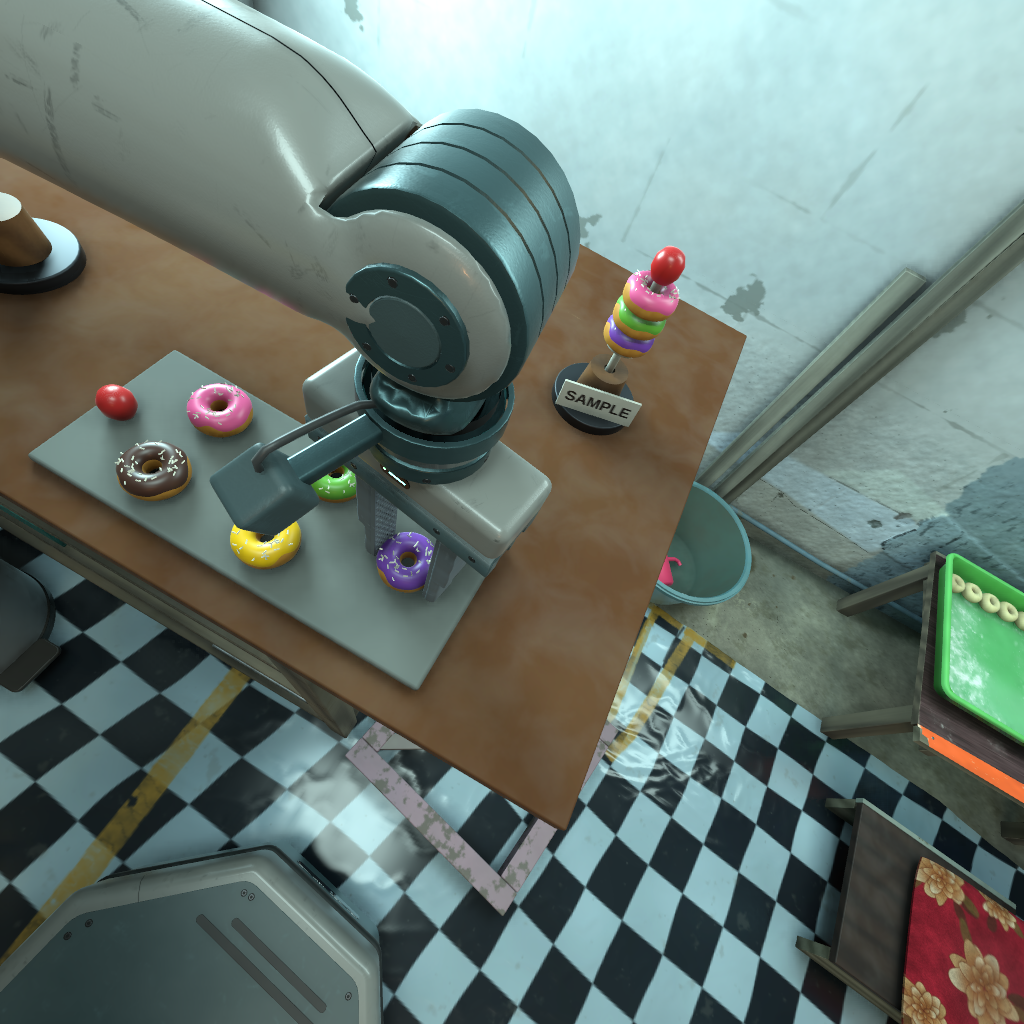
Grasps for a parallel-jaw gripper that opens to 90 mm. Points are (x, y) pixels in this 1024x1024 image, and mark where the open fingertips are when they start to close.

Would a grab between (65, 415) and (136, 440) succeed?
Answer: No

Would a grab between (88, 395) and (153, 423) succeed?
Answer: Yes

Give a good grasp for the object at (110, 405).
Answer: [[88, 421], [152, 398]]

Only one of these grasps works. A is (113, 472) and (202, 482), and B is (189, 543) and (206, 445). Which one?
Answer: A

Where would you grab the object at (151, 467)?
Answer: [[109, 499], [203, 456]]

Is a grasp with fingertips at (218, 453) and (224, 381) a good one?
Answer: Yes

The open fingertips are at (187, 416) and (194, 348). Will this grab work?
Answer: No

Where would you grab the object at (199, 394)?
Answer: [[177, 427], [265, 405]]

